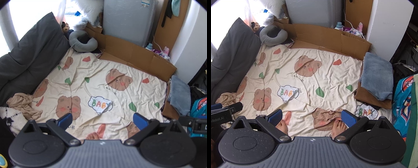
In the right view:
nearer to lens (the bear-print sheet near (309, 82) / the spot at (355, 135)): The spot at (355, 135)
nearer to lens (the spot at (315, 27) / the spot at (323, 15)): The spot at (323, 15)
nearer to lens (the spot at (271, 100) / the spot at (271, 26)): The spot at (271, 100)
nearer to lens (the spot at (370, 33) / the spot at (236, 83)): The spot at (370, 33)
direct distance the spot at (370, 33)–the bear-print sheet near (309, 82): 567 millimeters
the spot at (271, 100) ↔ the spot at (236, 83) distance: 465 millimeters
